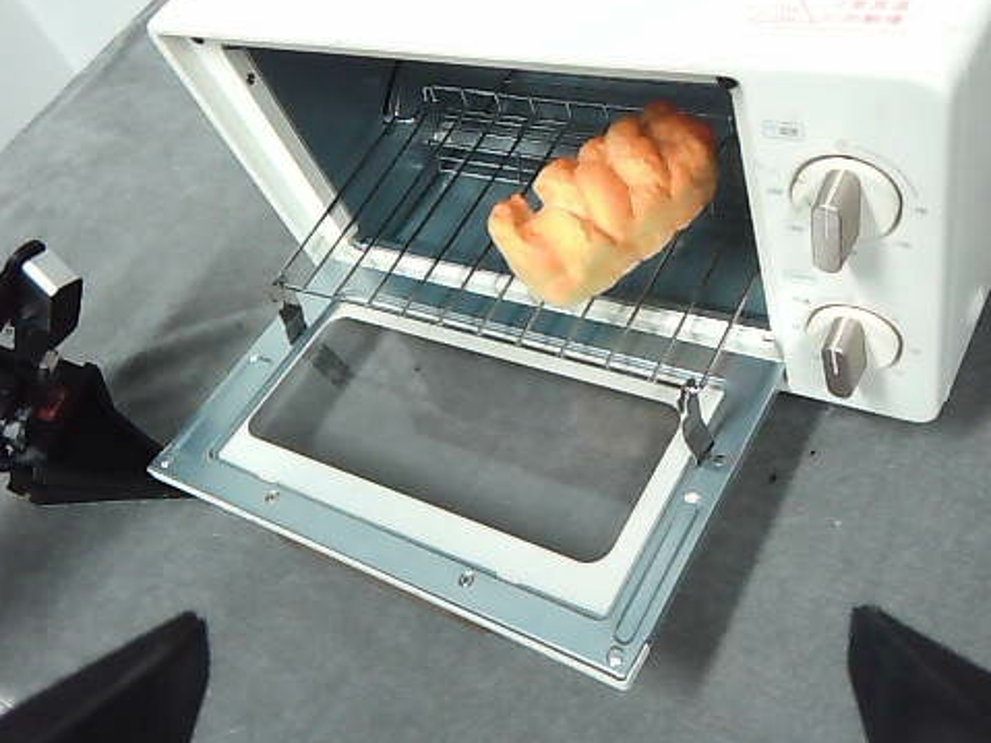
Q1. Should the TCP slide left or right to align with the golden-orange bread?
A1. right

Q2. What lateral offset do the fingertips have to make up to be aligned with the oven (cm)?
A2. 0.5 left

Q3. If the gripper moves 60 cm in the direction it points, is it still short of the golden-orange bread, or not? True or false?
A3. False

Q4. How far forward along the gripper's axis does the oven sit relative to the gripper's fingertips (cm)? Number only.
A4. 34.1

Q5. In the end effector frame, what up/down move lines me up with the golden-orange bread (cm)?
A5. 2.1 up

